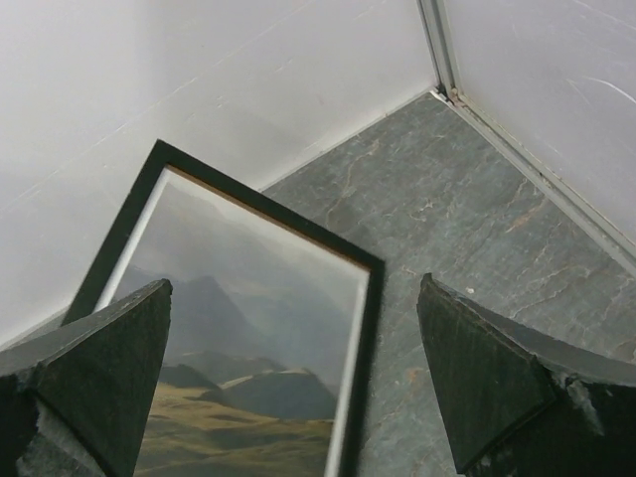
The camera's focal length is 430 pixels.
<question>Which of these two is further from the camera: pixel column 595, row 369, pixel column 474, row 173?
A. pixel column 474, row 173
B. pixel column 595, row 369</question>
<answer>A. pixel column 474, row 173</answer>
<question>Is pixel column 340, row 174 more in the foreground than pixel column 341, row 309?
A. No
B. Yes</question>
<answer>A. No</answer>
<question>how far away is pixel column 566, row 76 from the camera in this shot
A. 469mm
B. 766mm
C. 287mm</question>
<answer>A. 469mm</answer>
